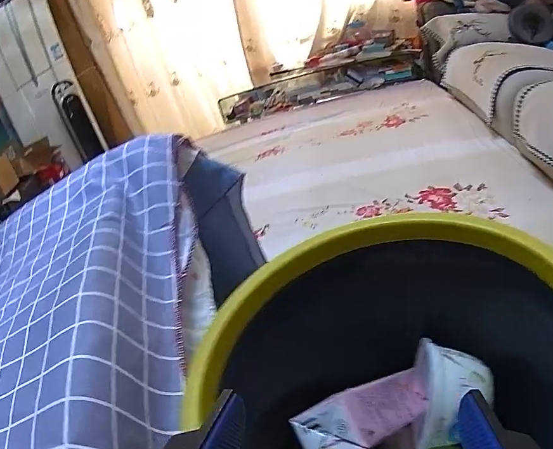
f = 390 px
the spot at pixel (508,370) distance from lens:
223 mm
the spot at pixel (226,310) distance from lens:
238 mm
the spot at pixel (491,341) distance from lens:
234 mm
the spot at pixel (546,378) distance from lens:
182 mm
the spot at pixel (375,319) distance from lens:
276 mm
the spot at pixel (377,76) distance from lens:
2213 mm
